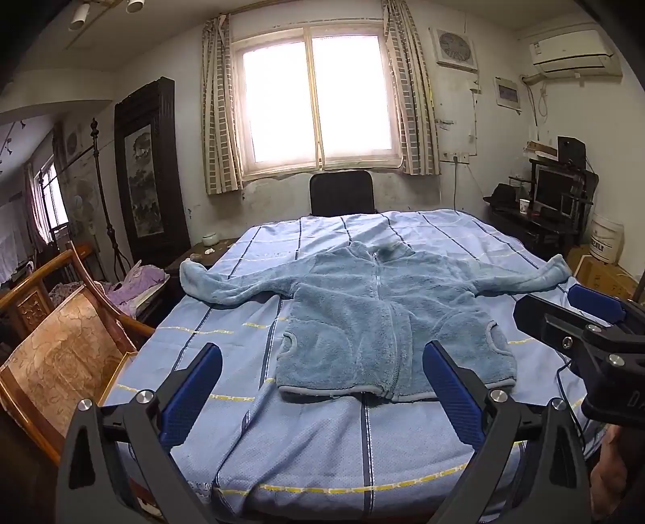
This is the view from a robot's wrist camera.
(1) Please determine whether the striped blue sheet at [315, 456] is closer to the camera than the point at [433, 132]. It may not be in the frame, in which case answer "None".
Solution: Yes.
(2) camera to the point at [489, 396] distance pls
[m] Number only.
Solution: 0.06
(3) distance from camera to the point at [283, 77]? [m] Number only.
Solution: 1.34
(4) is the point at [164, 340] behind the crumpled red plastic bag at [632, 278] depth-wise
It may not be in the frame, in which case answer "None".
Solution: None
